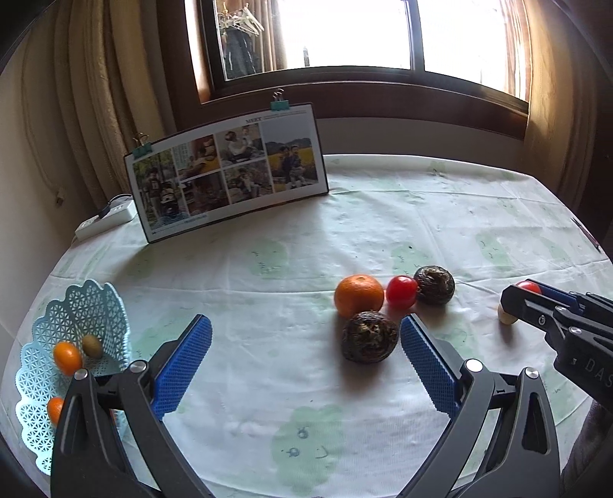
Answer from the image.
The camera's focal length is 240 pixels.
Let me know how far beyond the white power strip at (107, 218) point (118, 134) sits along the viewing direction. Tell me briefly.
Roughly 116 mm.
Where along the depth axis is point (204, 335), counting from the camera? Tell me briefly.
Estimated at 102 mm.
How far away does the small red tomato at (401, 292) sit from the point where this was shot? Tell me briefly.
Estimated at 177 mm.
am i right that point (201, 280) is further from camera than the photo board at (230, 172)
nope
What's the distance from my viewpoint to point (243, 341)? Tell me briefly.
Point (243, 341) sits about 180 mm away.
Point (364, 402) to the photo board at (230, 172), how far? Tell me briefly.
Close to 311 mm.
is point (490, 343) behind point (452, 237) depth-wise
nope
